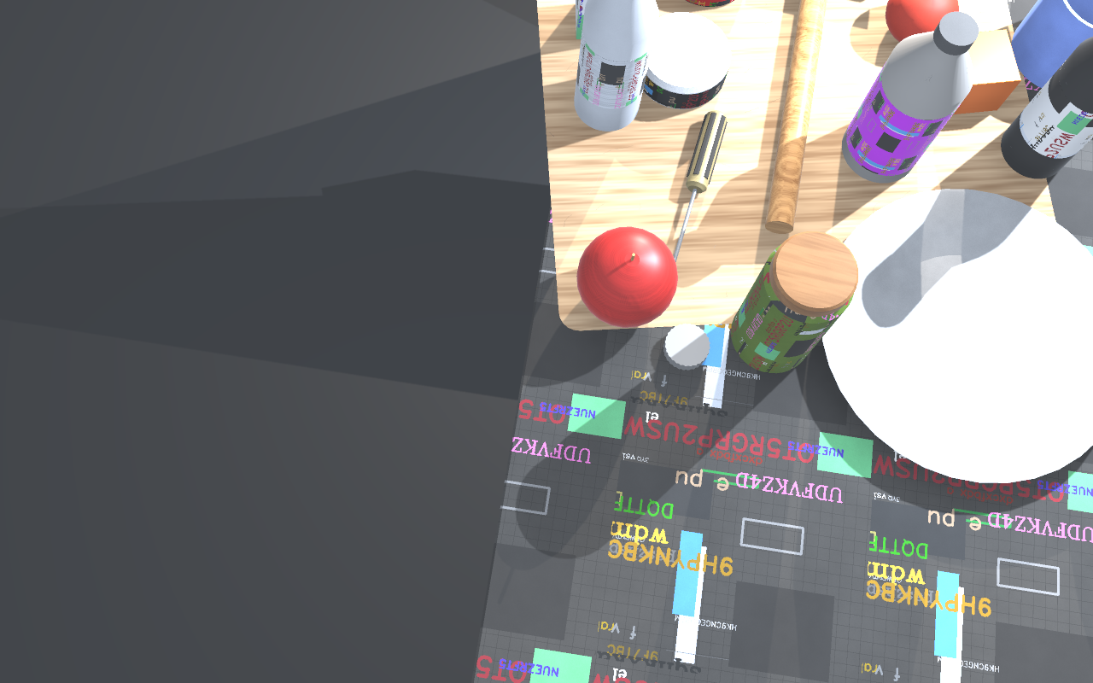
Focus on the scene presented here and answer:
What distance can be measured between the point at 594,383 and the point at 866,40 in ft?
1.41

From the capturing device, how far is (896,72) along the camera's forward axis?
90.4cm

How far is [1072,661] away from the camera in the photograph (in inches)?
35.41

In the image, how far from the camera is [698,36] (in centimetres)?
102.7

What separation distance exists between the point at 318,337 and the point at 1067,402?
1.09 metres

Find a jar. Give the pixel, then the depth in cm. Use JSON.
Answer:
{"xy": [794, 301], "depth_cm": 82.3}

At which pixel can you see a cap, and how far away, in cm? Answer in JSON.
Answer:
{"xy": [686, 347], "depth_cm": 95.8}

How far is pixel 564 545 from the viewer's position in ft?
3.00

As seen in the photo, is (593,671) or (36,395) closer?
(593,671)

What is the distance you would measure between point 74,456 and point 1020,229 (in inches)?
51.24

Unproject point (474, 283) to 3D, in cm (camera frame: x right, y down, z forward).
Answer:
(-11.1, -8.9, 175.2)

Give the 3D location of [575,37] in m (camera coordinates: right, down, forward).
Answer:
(0.028, -0.284, 1.062)

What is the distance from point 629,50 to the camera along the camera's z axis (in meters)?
0.91

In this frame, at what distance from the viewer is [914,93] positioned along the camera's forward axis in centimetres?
89.7

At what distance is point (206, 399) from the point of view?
1.68 meters

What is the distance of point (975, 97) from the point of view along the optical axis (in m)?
1.02

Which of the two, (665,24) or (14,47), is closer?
(665,24)

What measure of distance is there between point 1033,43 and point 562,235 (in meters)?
0.47

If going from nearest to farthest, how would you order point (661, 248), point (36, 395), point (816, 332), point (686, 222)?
point (816, 332), point (661, 248), point (686, 222), point (36, 395)
